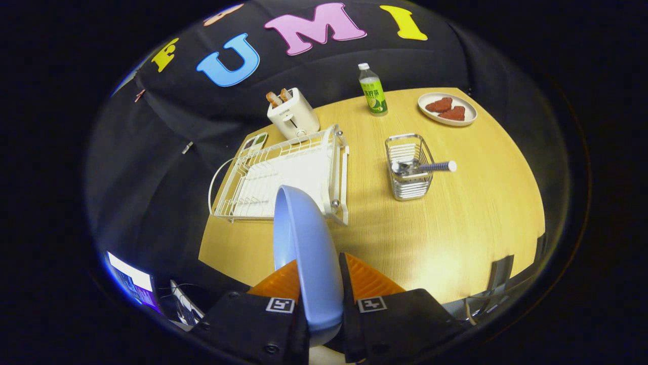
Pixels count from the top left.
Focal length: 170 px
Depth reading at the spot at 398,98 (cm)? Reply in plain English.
Somewhere near 49.6 cm.
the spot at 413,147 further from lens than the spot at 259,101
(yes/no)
No
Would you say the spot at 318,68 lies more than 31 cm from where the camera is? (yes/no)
Yes
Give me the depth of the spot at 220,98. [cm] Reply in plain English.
I'd say 56.1 cm.
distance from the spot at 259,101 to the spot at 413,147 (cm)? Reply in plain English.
About 70.2 cm, straight-line.
